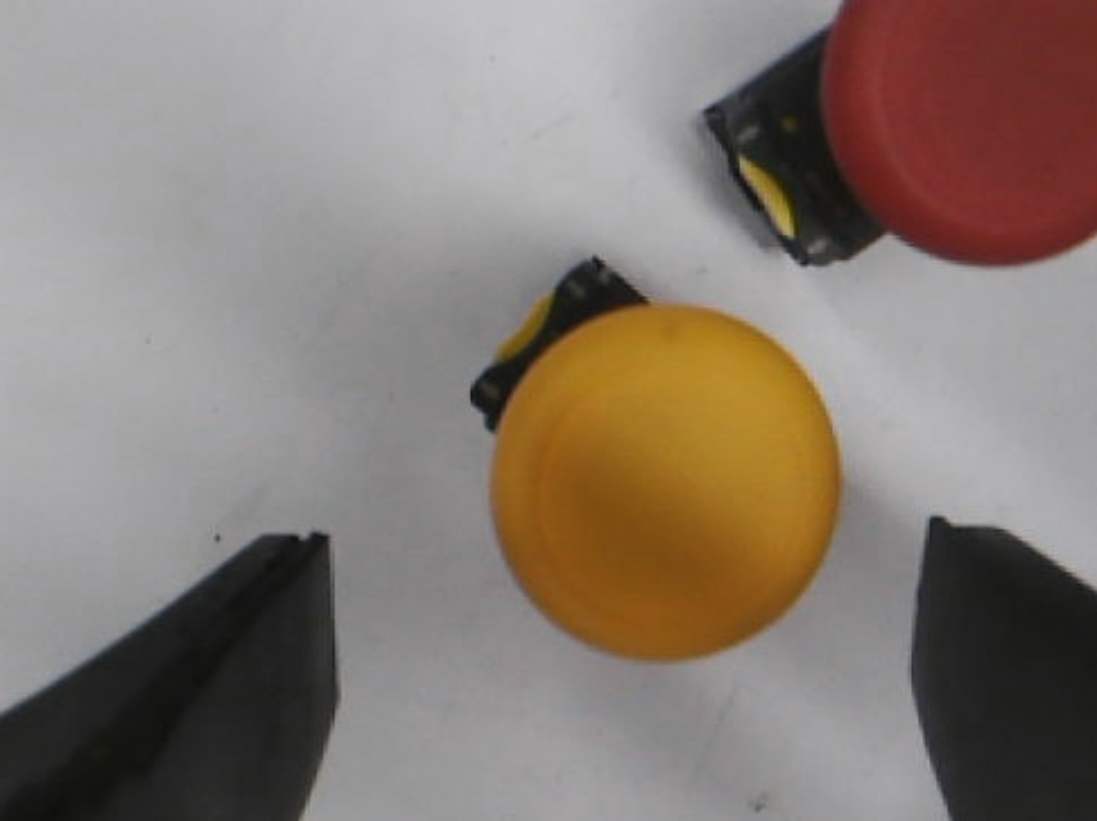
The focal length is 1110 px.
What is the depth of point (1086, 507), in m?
0.206
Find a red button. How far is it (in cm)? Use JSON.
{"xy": [1000, 71], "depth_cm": 11.8}
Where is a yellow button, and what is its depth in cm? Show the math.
Pixel: (666, 480)
Opposite edges: (543, 614), (756, 330)
Size in the image = sqrt((756 - 543)**2 + (614 - 330)**2) = 355 px
True size ~ 3.8 cm
Depth = focal length * true size / size in the image = 1110 * 3.8 / 355 = 11.9 cm
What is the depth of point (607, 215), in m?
0.192
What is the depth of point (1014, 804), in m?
0.098
